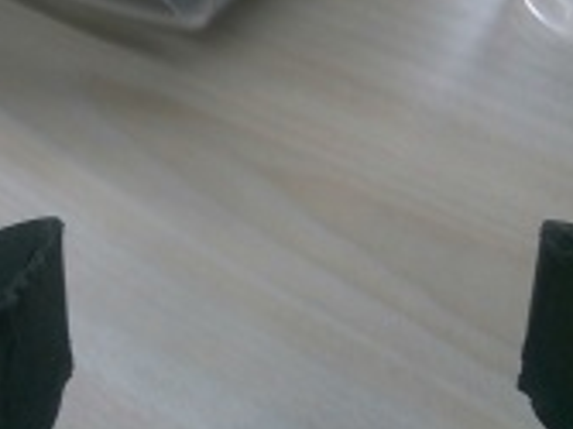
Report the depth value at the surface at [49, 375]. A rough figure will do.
Around 0.09 meters

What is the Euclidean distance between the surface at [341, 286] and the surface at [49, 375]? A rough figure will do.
Around 0.08 meters

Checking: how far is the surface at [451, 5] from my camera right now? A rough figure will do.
Around 0.22 meters

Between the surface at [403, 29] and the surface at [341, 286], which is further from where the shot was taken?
The surface at [403, 29]

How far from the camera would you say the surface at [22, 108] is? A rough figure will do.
Around 0.18 meters

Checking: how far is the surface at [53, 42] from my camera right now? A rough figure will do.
Around 0.19 meters

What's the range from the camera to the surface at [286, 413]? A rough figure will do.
Around 0.14 meters

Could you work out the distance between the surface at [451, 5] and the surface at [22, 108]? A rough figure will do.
Around 0.12 meters

